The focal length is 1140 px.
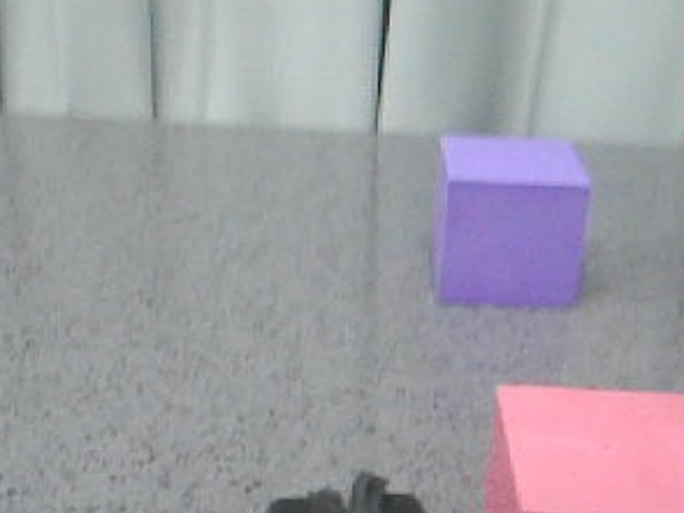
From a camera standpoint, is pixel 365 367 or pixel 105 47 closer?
pixel 365 367

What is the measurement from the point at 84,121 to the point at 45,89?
1.22 inches

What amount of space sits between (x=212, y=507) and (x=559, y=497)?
0.423 ft

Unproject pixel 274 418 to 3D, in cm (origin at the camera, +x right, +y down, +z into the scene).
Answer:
(-2.4, 5.9, 41.1)

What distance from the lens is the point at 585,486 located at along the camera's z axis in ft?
0.94

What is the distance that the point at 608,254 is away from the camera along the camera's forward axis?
1.830 feet

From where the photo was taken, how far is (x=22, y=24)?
27.08 inches

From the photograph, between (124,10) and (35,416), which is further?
(124,10)

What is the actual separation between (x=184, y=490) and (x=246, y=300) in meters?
0.14

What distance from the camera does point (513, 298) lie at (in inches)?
19.52

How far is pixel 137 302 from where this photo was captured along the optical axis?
0.49 metres

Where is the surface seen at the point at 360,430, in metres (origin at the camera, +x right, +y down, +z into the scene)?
(0.007, 0.063, 0.408)

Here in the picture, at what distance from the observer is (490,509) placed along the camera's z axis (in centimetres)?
32.8

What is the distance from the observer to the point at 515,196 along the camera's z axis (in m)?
0.47

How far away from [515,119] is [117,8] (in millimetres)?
253

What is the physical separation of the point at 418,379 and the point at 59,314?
0.15 meters

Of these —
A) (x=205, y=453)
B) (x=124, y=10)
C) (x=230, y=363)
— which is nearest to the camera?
(x=205, y=453)

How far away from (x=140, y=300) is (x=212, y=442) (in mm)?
112

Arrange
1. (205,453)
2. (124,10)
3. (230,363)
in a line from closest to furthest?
(205,453) → (230,363) → (124,10)

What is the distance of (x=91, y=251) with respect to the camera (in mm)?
533

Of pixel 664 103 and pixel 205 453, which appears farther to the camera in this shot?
pixel 664 103

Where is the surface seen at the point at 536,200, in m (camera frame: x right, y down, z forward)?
(0.081, -0.023, 0.476)

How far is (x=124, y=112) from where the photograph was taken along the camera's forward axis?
0.71 metres
